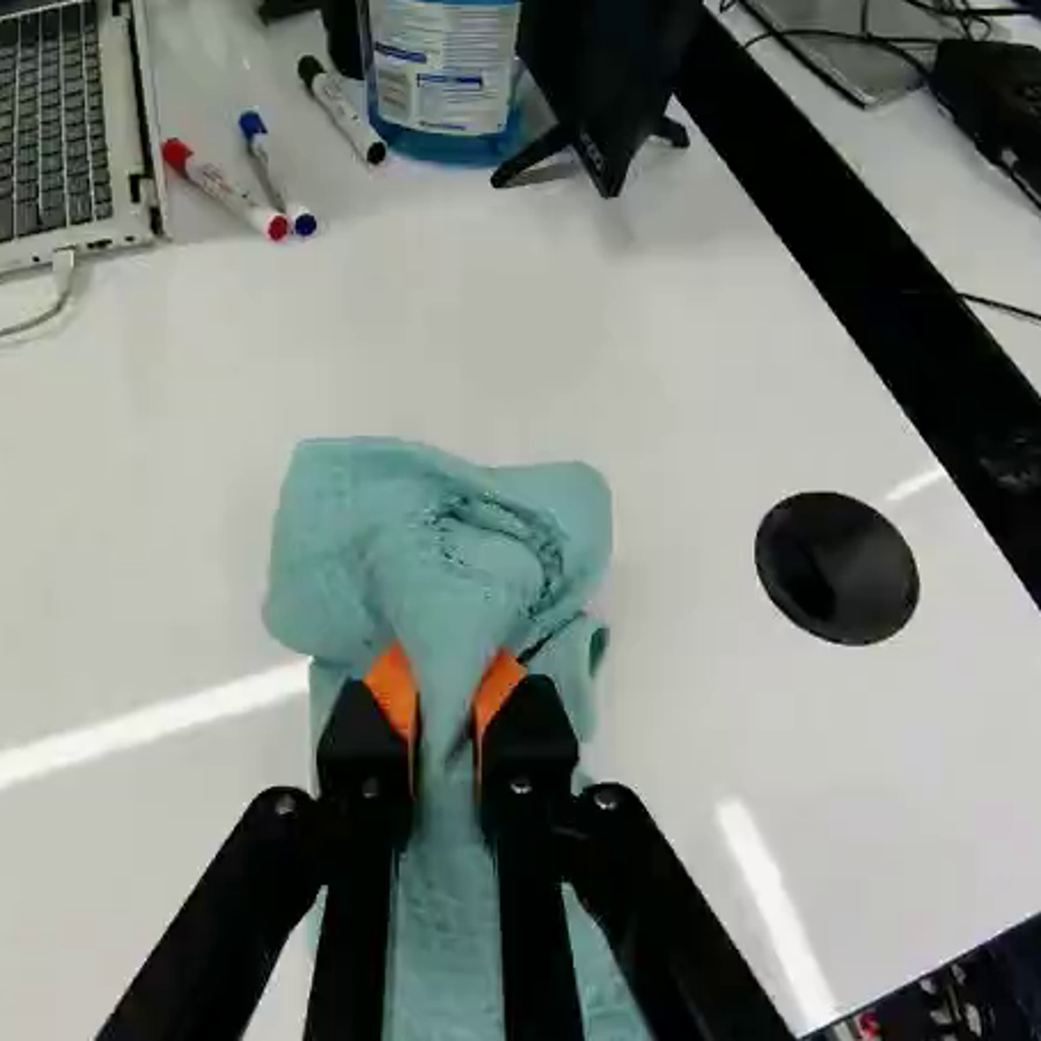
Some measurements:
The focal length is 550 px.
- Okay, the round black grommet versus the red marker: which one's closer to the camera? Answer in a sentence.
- Between the round black grommet and the red marker, the lens is nearest to the round black grommet.
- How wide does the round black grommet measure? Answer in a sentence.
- From the image, the width of the round black grommet is estimated at 9.1 centimetres.
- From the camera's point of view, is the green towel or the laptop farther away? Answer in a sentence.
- Of the two, the laptop and the green towel, the farther is the laptop.
